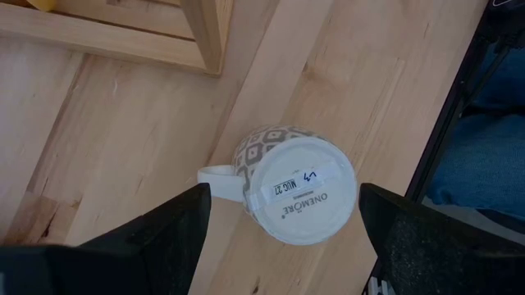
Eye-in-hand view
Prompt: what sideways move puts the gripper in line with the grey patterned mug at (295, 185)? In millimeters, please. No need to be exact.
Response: right by 8 millimetres

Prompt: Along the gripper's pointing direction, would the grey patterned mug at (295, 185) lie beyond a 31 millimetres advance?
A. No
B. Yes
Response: B.

